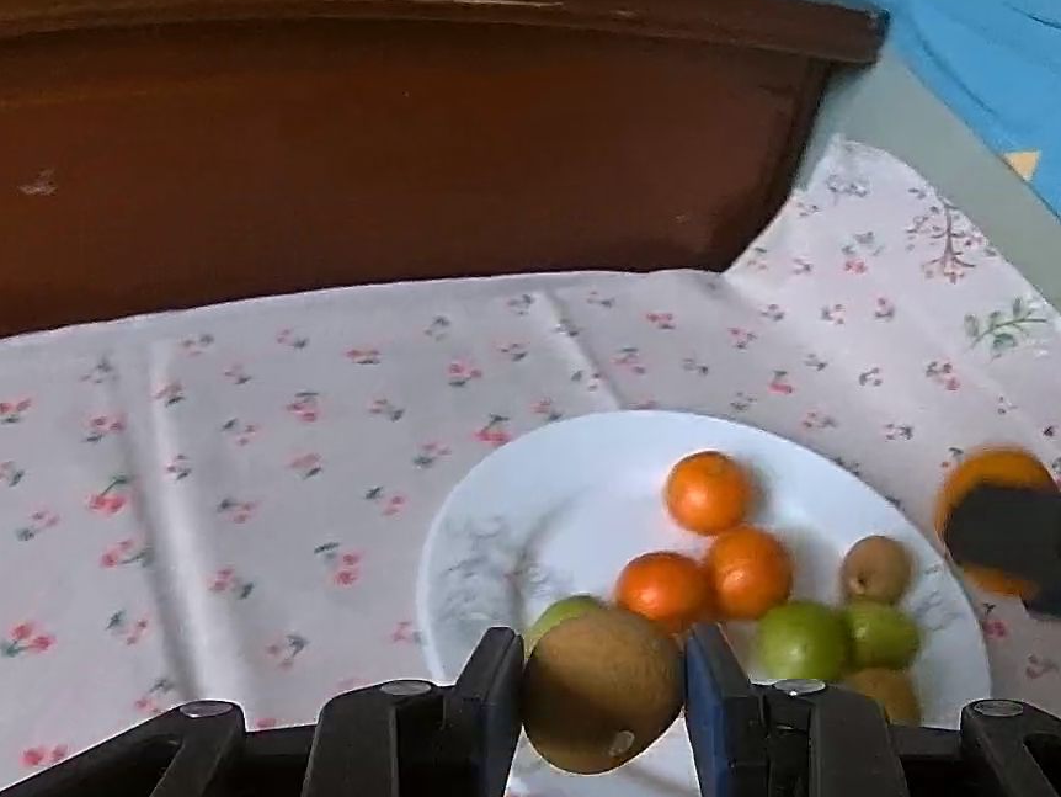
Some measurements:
**Before I do anything, I need to know how wide the brown kiwi @ (x=606, y=679) is. In meters, please. Just the number.**
0.027

**Along the viewing direction, how far away is the white plate @ (x=544, y=522) in meters? Just the number.**
0.327

**How far does the brown kiwi @ (x=606, y=679) lie from the point of view of this shot in meters? Just the number.**
0.137

